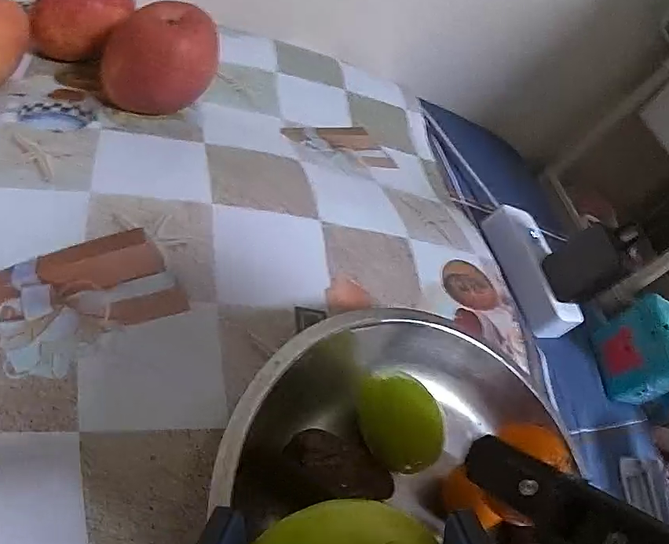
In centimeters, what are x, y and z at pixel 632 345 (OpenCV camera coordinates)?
(26.3, 5.0, 36.6)

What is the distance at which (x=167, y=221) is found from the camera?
23.7cm

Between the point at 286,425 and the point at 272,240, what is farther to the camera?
the point at 272,240

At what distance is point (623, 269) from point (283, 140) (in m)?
0.267

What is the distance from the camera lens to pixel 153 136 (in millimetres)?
276

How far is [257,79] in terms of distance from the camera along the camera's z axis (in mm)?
376

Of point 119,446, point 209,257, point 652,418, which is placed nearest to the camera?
point 119,446

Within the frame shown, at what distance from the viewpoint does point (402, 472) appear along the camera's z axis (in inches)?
8.05

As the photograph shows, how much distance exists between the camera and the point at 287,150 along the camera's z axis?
1.084 feet

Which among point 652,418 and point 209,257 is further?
point 652,418

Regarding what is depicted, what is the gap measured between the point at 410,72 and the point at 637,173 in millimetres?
412

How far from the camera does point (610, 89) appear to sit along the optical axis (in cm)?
54.2

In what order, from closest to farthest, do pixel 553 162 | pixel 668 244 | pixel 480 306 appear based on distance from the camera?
pixel 480 306
pixel 553 162
pixel 668 244

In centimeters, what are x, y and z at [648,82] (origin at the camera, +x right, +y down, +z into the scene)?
(38.9, -27.0, 49.3)

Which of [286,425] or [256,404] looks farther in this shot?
[286,425]

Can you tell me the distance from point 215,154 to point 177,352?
0.451 ft

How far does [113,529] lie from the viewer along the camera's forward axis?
0.148 metres

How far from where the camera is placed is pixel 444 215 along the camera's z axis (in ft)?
1.225

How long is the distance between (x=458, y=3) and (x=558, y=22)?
0.126 m

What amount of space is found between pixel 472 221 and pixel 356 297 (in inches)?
7.15

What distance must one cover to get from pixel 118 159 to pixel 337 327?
0.156 m

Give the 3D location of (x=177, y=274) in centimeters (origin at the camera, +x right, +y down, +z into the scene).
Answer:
(-7.5, -0.1, 22.4)

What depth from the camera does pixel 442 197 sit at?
408mm
